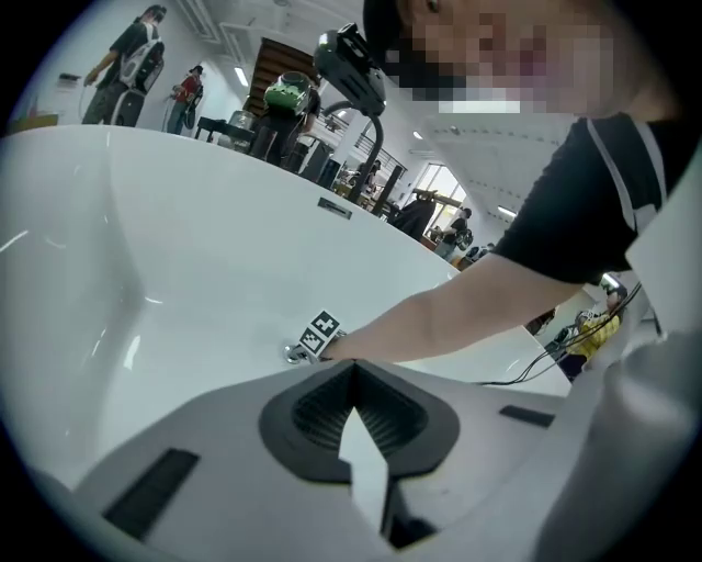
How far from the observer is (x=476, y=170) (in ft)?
8.595

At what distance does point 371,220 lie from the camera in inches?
18.37

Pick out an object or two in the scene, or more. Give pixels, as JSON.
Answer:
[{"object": "dark faucet", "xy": [351, 67]}, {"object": "stopper", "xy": [294, 355]}, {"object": "overflow plate", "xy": [335, 210]}]

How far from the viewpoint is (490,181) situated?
258.8 centimetres

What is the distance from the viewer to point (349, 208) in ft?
1.392
